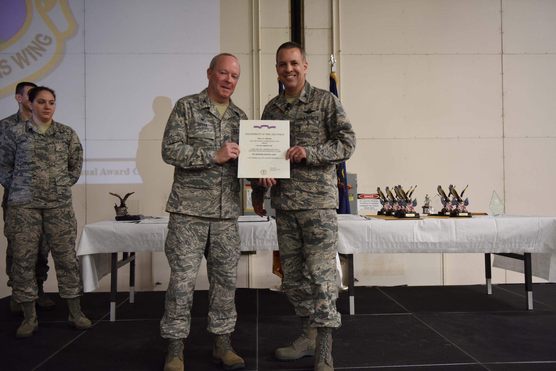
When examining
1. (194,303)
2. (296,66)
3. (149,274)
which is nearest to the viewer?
(296,66)

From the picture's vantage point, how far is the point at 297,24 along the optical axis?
4.01 m

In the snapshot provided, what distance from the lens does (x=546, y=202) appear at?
4004 mm

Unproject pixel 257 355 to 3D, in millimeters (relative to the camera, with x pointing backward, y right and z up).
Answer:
(-2035, -126, -1065)

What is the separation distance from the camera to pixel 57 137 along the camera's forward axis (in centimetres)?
260

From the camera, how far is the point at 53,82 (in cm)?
380

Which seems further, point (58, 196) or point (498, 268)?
point (498, 268)

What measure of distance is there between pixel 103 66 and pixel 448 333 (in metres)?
4.40

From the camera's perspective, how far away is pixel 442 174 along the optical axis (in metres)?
3.99

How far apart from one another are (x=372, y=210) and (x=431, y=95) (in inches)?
65.0

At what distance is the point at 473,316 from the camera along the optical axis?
2723 mm

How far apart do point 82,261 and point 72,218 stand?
36cm

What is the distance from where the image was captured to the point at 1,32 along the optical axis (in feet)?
12.4

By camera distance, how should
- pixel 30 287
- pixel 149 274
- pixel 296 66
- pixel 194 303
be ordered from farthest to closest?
pixel 149 274
pixel 194 303
pixel 30 287
pixel 296 66

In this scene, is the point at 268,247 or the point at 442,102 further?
the point at 442,102

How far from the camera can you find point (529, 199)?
4004 millimetres

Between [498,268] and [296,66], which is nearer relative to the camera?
[296,66]

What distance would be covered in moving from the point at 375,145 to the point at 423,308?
191 centimetres

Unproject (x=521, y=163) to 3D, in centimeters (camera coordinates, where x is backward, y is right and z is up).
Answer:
(-400, 300, 27)

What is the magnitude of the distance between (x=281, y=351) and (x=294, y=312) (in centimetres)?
93

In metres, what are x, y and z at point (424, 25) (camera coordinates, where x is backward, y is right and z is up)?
(-4.02, 1.82, 1.99)

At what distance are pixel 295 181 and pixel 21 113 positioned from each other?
294 centimetres

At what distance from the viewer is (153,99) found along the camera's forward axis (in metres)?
3.88
